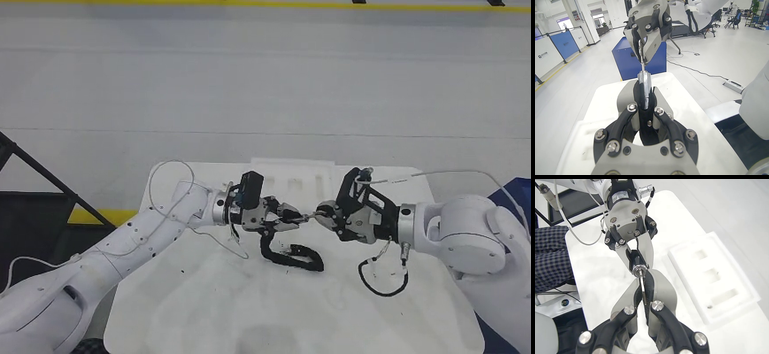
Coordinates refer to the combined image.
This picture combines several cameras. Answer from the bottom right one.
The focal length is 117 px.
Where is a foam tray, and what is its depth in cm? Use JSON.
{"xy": [694, 286], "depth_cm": 41.3}
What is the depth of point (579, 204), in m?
0.947
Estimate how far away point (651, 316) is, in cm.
8.5
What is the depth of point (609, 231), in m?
0.197
